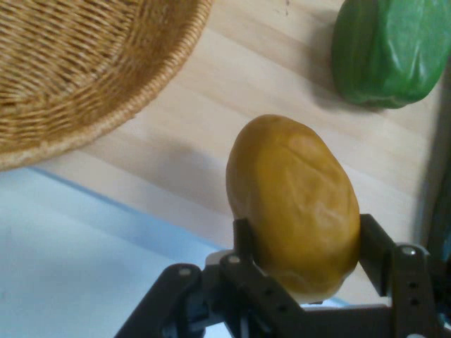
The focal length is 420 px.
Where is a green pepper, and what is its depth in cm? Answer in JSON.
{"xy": [392, 44], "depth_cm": 27.7}
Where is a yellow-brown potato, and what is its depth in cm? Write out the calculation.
Position in the image: (289, 186)
Edges: (252, 228), (348, 179)
Apparent span = √((348 − 252)² + (228 − 179)²) = 108 px
Actual span ≈ 4.3 cm
Distance = focal length × actual span ÷ apparent span = 420 × 4.3 ÷ 108 = 16.7 cm
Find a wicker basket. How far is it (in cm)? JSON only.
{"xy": [85, 63], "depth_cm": 28.7}
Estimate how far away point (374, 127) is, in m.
0.344
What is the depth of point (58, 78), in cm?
28.3
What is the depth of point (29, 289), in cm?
28.4
